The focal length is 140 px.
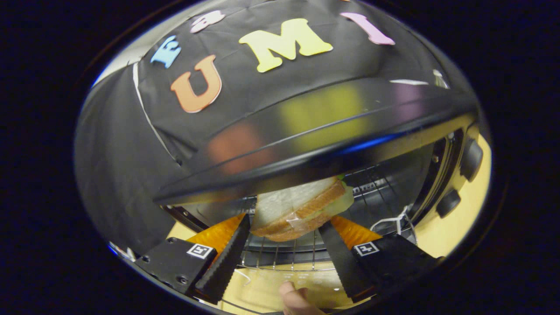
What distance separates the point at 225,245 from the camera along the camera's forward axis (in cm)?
8.4

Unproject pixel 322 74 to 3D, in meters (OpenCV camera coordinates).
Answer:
(0.147, -0.378, 0.422)

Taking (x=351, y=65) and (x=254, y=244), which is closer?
(x=254, y=244)

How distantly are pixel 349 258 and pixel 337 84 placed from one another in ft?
1.858

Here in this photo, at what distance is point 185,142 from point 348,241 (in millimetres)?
819

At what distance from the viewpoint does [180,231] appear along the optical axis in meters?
0.324

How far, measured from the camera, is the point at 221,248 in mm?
78

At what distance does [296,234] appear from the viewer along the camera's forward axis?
0.389 ft

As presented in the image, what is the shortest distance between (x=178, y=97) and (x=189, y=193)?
797mm

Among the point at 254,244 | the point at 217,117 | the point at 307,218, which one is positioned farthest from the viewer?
the point at 217,117

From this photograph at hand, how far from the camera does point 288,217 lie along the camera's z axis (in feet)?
0.382

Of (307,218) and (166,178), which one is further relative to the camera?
(166,178)

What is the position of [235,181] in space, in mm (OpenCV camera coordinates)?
(-23, 10, 65)

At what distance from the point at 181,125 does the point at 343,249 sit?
32.66 inches

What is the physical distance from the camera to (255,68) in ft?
1.493

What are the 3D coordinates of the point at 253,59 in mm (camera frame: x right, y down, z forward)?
(-123, -500, 437)

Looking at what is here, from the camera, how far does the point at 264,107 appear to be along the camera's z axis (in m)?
0.518

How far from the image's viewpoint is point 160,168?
0.637 metres

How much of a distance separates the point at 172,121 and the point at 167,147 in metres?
0.200

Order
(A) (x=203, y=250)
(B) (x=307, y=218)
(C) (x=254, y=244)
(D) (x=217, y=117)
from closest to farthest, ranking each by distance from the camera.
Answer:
(A) (x=203, y=250) → (B) (x=307, y=218) → (C) (x=254, y=244) → (D) (x=217, y=117)

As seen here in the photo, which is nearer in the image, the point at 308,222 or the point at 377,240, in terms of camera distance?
the point at 377,240

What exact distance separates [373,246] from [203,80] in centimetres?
80.1

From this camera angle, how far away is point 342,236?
0.091m
